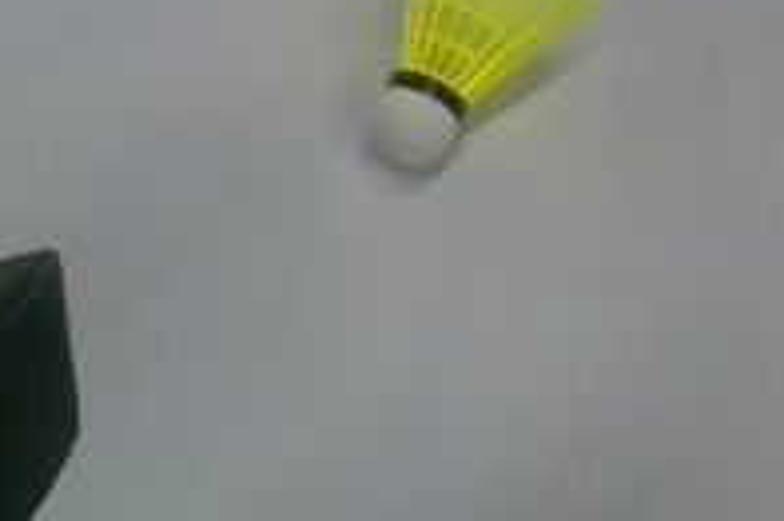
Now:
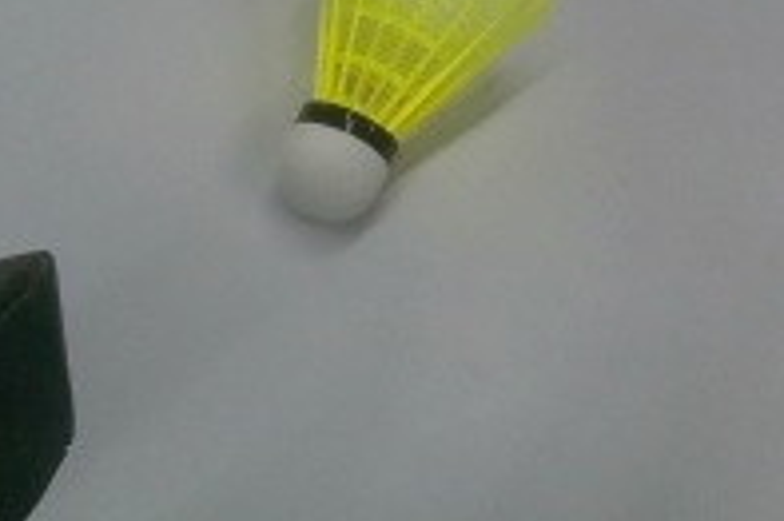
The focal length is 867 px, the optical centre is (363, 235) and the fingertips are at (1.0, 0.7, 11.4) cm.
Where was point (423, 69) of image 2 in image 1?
[490, 48]
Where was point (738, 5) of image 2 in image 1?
[754, 4]
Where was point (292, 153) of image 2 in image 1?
[382, 110]
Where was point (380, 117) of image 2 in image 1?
[454, 84]
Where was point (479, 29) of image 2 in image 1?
[536, 18]
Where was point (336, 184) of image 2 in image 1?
[417, 137]
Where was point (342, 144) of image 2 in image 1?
[423, 105]
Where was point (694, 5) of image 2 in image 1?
[716, 3]
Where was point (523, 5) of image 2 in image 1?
[571, 0]
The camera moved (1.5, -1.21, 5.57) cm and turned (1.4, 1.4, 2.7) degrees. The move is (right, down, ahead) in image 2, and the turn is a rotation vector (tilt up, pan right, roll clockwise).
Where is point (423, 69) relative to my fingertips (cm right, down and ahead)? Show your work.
In image 1: (490, 48)
Lens distortion: small
Without the rotation = (490, 48) rotated by (-1.4, -1.4, -2.7) degrees = (459, 65)
Shift in x = 459 - 423 = 36 px
Pixels from centre = 459 - 363 = 96 px
Depth = (focal length * move right - pixels from centre * move ahead) / shift = (867 * 1.5 - 96 * 5.57) / 36 = (1300.5 - 534.72) / 36 = 765.78 / 36 = 21.3 cm
Right of the camera = (x - centre x) * depth / focal length = (423 - 363) * 21.3 / 867 = 1.5 cm
Down from the camera = (y - centre y) * depth / focal length = (69 - 235) * 21.3 / 867 = -4.1 cm
Offset = (right, down, depth) - fingertips = (1.5, -4.1, 21.3) - (1.0, 0.7, 11.4) = (0.5, -4.8, 9.9) cm
Between the fingers? no
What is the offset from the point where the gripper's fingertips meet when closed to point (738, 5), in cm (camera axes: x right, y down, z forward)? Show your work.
In image 1: (754, 4)
Lens distortion: small
Without the rotation = (754, 4) rotated by (-1.4, -1.4, -2.7) degrees = (716, 12)
Shift in x = 716 - 738 = -22 px
Pixels from centre = 716 - 363 = 353 px
Depth = (focal length * move right - pixels from centre * move ahead) / shift = (867 * 1.5 - 353 * 5.57) / (-22) = (1300.5 - 1966.21) / (-22) = -665.71 / (-22) = 30.3 cm
Right of the camera = (x - centre x) * depth / focal length = (738 - 363) * 30.3 / 867 = 13.1 cm
Down from the camera = (y - centre y) * depth / focal length = (5 - 235) * 30.3 / 867 = -8.0 cm
Offset = (right, down, depth) - fingertips = (13.1, -8.0, 30.3) - (1.0, 0.7, 11.4) = (12.1, -8.7, 18.9) cm
Between the fingers? no
